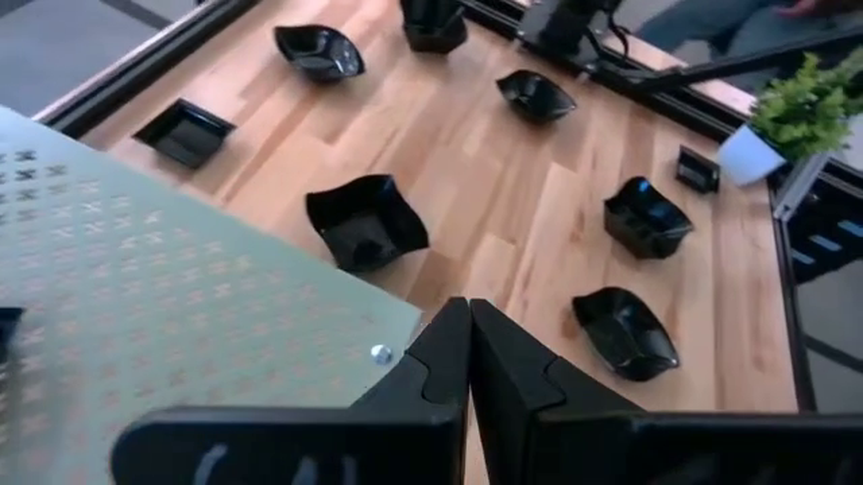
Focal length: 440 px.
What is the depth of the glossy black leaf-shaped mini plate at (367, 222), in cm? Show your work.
True size ~ 8.0 cm
Edge pixels: (324, 239), (407, 203)
Apparent size = sqrt((407 - 324)**2 + (239 - 203)**2) = 90 px
Distance from the camera = focal length * true size / apparent size = 440 * 8.0 / 90 = 39.1 cm
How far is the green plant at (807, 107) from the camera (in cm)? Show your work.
True size ~ 11.1 cm
Edge pixels: (803, 63), (813, 154)
Apparent size = sqrt((813 - 803)**2 + (154 - 63)**2) = 92 px
Distance from the camera = focal length * true size / apparent size = 440 * 11.1 / 92 = 53.1 cm
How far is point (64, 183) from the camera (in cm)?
19.9
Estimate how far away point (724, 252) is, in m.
0.527
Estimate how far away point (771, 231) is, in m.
0.574
